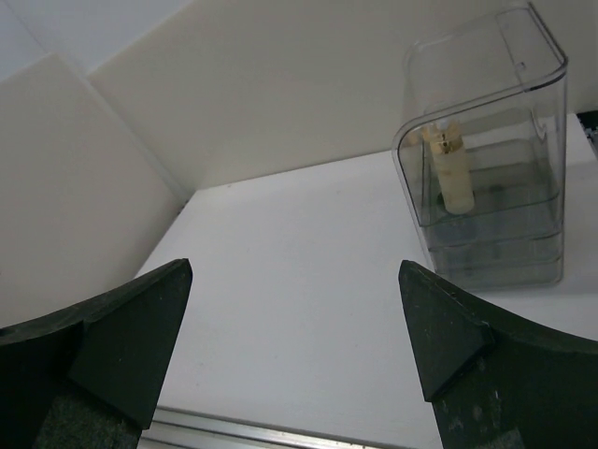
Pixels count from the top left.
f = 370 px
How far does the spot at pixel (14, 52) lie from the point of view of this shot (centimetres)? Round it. The depth is 95 centimetres.
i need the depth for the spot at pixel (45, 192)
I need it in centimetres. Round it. It's 91 centimetres away.
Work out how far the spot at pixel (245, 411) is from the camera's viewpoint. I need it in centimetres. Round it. I'd say 59 centimetres.
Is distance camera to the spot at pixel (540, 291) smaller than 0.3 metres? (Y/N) N
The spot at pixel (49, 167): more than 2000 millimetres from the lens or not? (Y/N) N
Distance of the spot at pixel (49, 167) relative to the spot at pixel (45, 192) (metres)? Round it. Somewhere around 0.06 metres.
